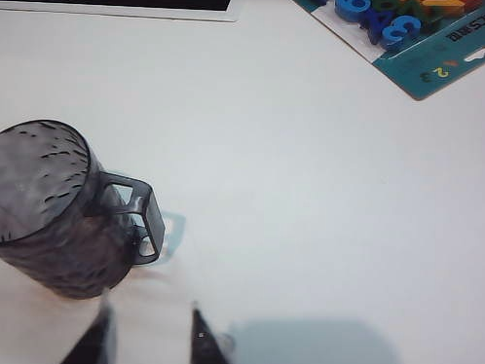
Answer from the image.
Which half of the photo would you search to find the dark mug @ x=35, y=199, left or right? Left.
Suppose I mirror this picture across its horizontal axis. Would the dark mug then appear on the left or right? Left.
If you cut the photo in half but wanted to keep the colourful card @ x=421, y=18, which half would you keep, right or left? Right.
